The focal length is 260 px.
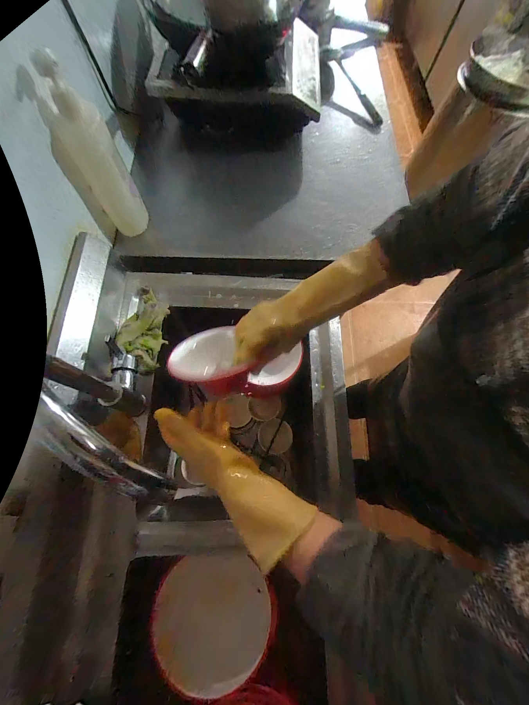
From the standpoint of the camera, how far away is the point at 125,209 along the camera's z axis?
55.3 centimetres

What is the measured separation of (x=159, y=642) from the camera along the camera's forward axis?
44.9cm

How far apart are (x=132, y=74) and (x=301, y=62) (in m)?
0.462

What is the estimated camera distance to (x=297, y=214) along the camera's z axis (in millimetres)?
620

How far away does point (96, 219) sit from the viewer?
0.548 metres

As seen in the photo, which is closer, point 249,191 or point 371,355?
point 249,191

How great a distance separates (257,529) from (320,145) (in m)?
0.880

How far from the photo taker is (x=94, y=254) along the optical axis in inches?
18.92

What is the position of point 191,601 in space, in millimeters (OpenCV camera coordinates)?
(-144, 489, 516)

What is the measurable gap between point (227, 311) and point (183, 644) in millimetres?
613

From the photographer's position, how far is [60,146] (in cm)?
43.6

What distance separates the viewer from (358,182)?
69.1cm

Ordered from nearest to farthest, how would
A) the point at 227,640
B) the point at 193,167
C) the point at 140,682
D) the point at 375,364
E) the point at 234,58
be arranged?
the point at 140,682
the point at 227,640
the point at 234,58
the point at 193,167
the point at 375,364

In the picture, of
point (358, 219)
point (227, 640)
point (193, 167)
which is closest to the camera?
point (227, 640)

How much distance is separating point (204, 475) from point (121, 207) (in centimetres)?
55.3

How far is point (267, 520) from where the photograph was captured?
0.998ft

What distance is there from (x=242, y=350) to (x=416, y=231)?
279mm

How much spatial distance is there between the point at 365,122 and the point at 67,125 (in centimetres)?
75.7

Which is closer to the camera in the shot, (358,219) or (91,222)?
(91,222)

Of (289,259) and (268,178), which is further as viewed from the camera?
(268,178)

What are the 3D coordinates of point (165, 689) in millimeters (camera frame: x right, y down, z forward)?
(-147, 500, 388)

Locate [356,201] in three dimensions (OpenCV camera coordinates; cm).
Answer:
(23.3, -38.3, 66.6)

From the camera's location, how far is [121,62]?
1.919 ft
